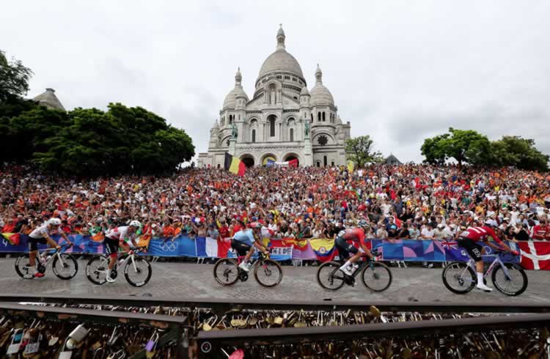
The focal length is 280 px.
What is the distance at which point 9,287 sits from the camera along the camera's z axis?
7.36 m

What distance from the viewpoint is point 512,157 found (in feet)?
152

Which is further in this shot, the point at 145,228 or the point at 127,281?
the point at 145,228

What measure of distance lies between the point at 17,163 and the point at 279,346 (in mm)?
44006

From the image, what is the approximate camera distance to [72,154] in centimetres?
2811

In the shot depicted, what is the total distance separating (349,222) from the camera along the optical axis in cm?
1252

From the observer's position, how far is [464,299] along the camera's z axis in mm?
6371

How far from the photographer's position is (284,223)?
12719mm

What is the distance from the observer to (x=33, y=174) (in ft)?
97.2

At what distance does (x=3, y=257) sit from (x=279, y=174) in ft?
68.9

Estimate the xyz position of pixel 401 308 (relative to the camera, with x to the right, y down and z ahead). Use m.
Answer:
(1.16, 1.18, 2.53)

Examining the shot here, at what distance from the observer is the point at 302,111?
60156mm

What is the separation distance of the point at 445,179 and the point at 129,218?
21280mm

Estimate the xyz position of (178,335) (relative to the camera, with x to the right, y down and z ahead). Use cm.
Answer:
(-67, 109, 193)

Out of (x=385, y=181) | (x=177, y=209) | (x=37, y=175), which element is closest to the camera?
(x=177, y=209)

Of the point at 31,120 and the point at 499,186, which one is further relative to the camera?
the point at 31,120

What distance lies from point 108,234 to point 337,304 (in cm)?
726

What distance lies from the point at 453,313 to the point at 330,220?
1023 centimetres

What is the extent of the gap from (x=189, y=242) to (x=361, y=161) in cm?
4842

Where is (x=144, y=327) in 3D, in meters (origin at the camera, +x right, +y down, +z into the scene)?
(-1.02, 1.15, 2.16)

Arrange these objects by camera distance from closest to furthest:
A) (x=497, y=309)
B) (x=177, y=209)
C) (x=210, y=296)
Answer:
1. (x=497, y=309)
2. (x=210, y=296)
3. (x=177, y=209)

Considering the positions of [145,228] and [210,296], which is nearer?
[210,296]

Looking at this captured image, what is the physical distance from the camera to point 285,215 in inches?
585
